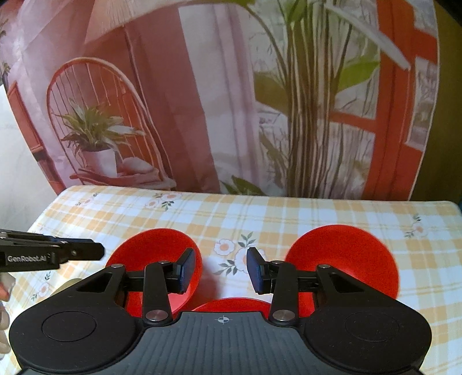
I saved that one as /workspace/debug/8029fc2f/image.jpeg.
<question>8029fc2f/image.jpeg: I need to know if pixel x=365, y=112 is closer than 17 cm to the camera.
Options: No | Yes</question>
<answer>No</answer>
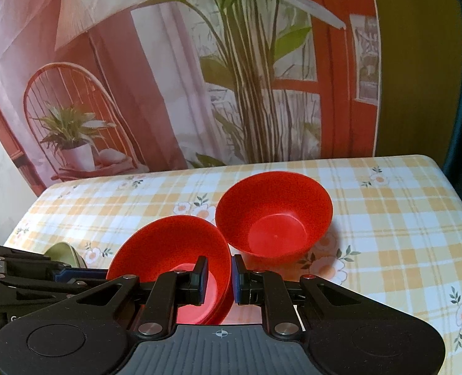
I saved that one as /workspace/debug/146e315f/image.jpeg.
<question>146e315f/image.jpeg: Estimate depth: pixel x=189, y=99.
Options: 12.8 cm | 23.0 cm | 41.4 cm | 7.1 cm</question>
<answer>41.4 cm</answer>
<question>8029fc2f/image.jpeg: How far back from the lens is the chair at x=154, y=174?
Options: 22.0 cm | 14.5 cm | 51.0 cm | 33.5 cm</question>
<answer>51.0 cm</answer>
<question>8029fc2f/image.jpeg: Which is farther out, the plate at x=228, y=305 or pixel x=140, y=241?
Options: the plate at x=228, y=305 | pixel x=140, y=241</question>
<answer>pixel x=140, y=241</answer>
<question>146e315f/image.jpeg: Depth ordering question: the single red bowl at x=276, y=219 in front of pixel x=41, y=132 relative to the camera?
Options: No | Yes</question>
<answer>Yes</answer>
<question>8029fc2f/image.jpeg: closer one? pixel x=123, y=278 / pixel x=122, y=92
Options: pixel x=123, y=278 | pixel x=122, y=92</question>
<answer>pixel x=123, y=278</answer>
